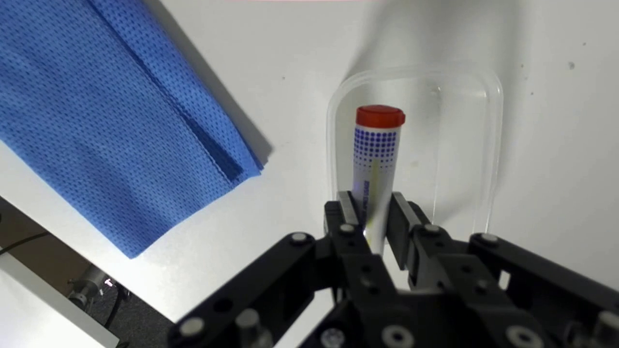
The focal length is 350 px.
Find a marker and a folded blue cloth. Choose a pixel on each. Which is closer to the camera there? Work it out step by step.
Marker: at (376, 150), depth ≈ 14.8 cm
Folded blue cloth: at (121, 121), depth ≈ 24.1 cm
Depths: 14.8 < 24.1
Closer: marker
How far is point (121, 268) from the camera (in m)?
0.291
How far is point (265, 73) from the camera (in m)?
0.246
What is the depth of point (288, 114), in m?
0.259
